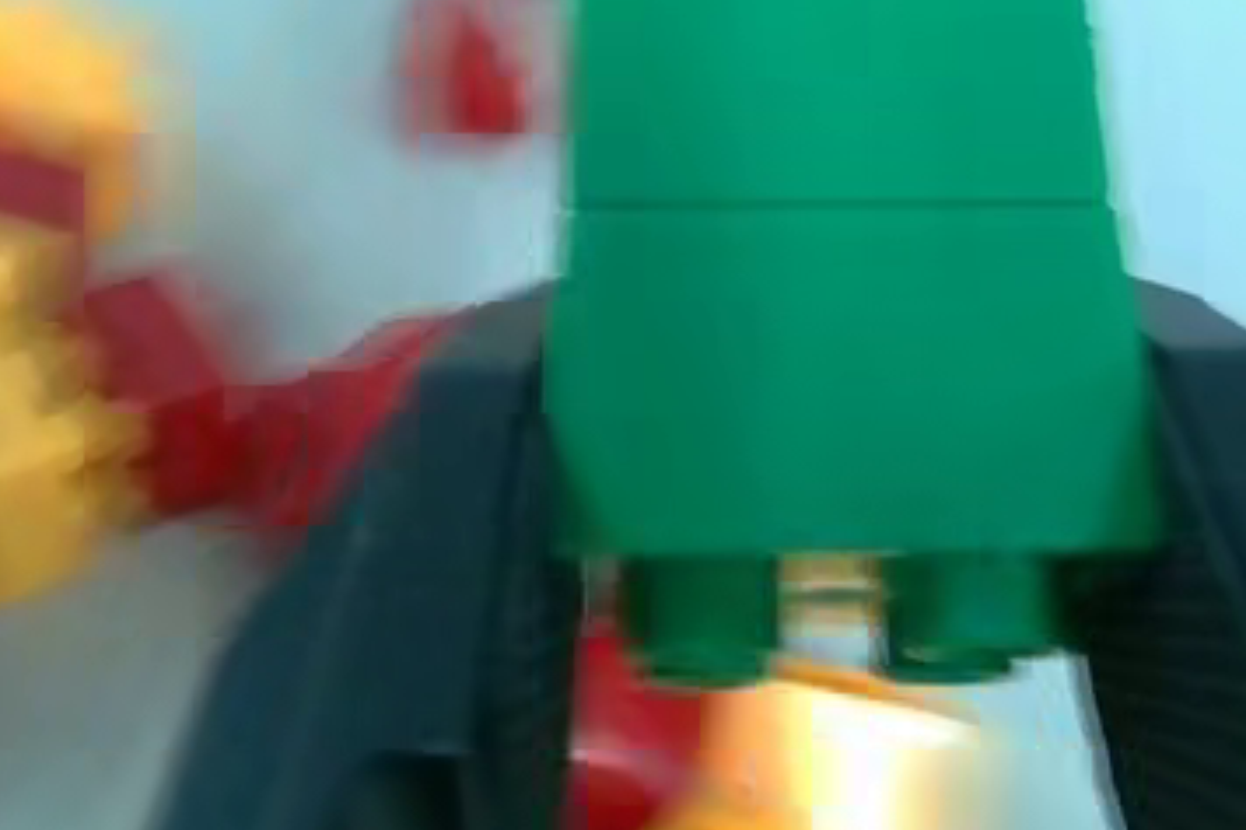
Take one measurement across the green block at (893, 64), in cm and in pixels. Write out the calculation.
True size ≈ 3.1 cm
Edges: (571, 66), (1093, 63)
Size in the image = √((1093 - 571)² + (66 - 63)²) = 522 px
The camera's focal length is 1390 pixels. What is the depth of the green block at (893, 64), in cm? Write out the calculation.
Depth = focal length × true size / size in the image = 1390 × 3.1 / 522 = 8.3 cm
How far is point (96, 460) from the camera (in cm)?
20.4
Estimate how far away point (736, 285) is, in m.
0.08
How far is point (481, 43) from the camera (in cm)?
31.6
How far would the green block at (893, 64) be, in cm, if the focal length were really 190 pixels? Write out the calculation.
Depth = focal length × true size / size in the image = 190 × 3.1 / 522 = 1.1 cm
